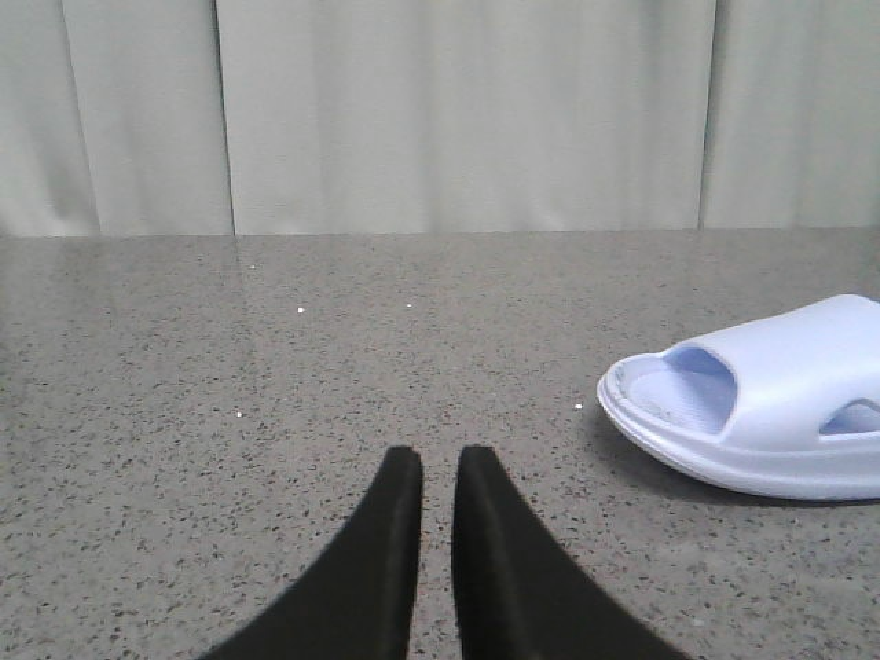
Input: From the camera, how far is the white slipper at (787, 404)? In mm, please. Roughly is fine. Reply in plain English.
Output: Roughly 257 millimeters from the viewpoint.
